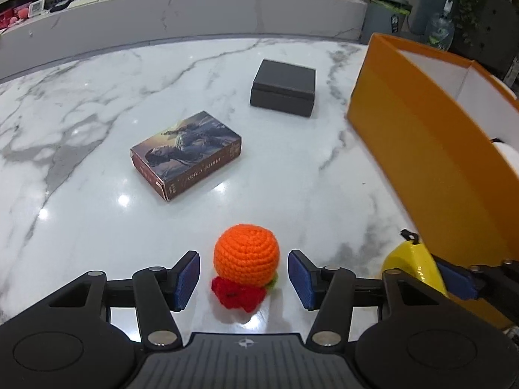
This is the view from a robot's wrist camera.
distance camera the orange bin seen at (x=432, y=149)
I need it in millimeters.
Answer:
197 mm
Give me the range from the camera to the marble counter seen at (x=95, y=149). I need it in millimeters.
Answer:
261 mm
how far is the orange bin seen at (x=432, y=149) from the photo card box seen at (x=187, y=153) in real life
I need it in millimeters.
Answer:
211 mm
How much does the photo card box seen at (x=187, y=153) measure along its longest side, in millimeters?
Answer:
89 mm
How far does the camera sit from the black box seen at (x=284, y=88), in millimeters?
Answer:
295 mm
